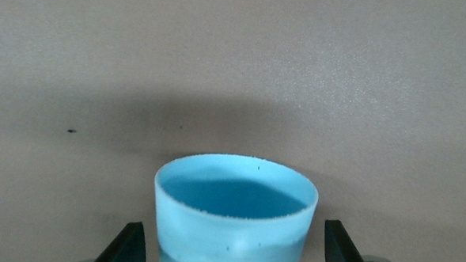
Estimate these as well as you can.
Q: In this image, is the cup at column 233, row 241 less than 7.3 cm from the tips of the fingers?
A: Yes.
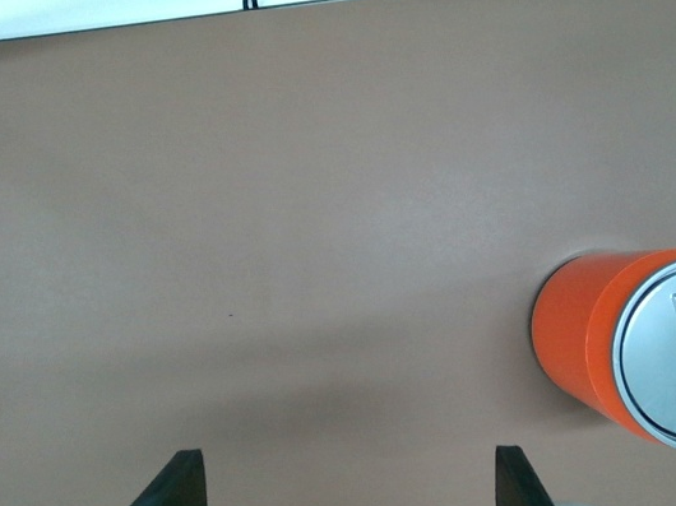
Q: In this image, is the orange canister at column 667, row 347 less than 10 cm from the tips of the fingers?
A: No.
